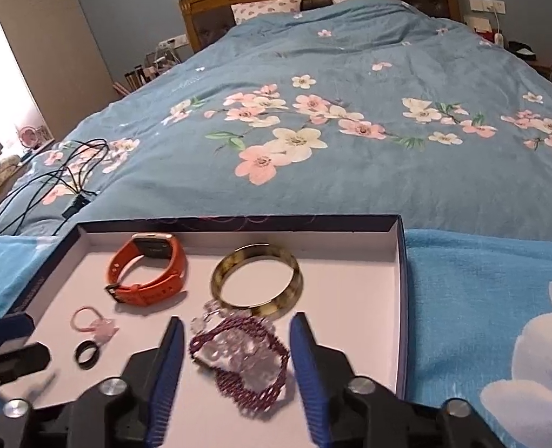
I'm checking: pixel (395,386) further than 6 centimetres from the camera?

Yes

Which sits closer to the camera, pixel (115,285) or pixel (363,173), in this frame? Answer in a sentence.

Pixel (115,285) is nearer the lens.

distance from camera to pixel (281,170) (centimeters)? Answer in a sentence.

Its depth is about 45.1 centimetres.

